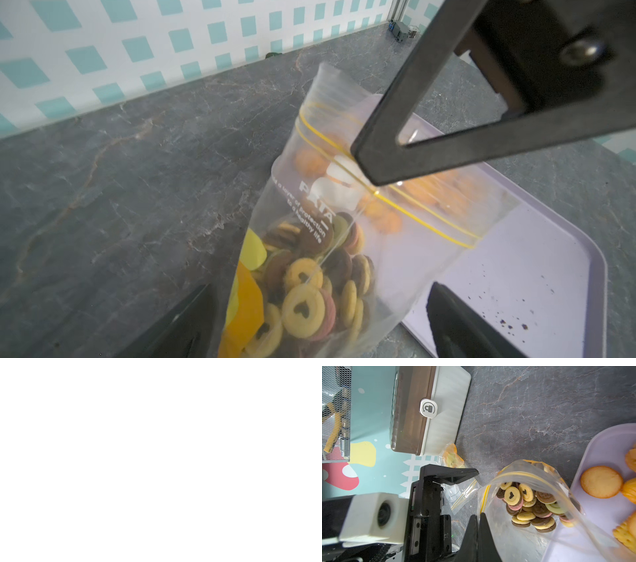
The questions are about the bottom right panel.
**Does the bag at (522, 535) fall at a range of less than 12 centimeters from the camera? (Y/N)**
N

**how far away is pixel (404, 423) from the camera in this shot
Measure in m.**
0.335 meters

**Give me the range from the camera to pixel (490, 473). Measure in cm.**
32.1 centimeters

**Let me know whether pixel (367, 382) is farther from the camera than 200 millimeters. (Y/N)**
Y

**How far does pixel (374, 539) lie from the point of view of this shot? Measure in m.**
0.092 meters

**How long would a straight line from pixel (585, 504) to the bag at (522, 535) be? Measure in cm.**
13.6 centimeters

